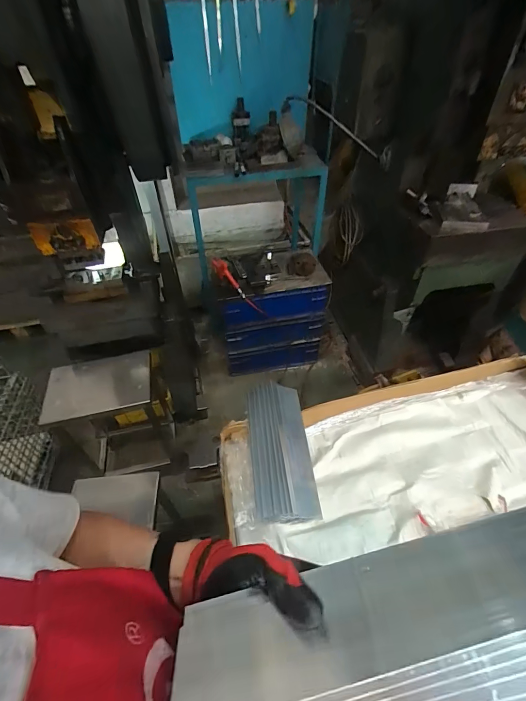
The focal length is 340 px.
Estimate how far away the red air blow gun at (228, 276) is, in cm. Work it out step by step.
Edges: (219, 258), (242, 297)
Real size ≈ 18.5 cm
Size in the image = √((242 − 219)² + (297 − 258)²) = 45 px
Depth = focal length × real size ÷ size in the image = 340 × 18.5 ÷ 45 = 139.8 cm
